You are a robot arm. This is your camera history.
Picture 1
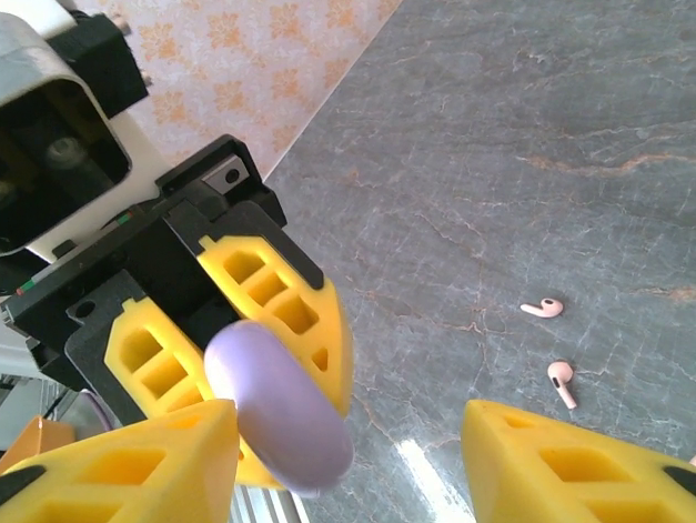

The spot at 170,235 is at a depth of 6 in.
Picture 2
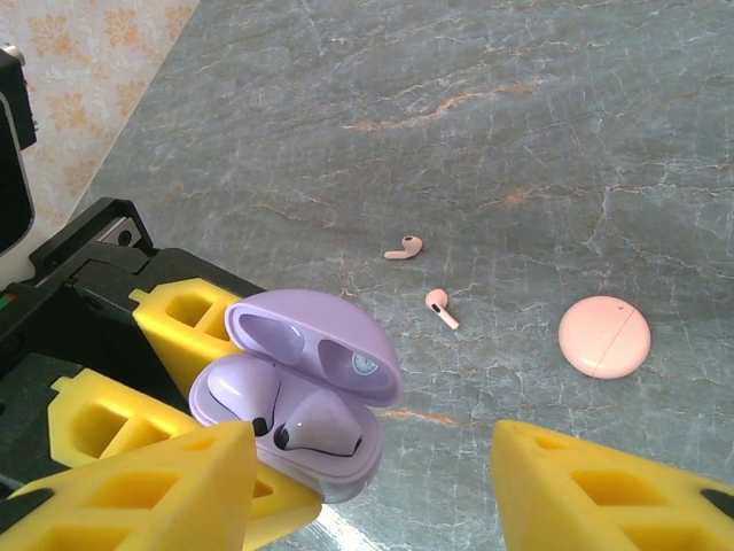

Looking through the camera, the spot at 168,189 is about 21 in away.
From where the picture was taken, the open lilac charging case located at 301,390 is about 4 in away.
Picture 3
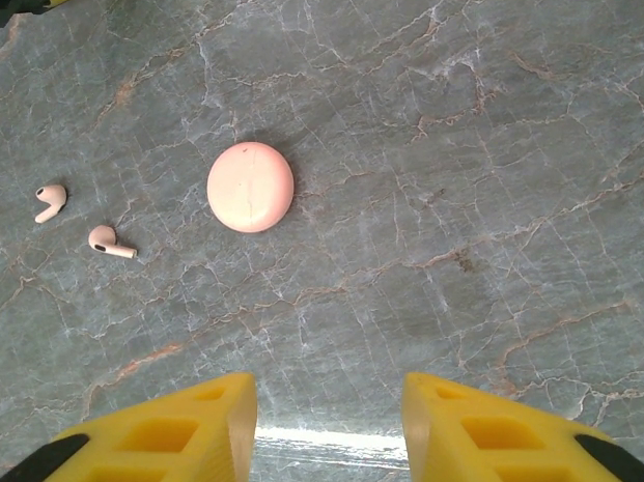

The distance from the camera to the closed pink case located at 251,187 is 8 in.
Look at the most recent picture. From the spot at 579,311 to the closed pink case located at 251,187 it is 7 in.
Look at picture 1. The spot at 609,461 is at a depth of 3 in.
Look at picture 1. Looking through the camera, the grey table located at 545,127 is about 16 in away.
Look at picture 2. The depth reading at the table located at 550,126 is 13 in.
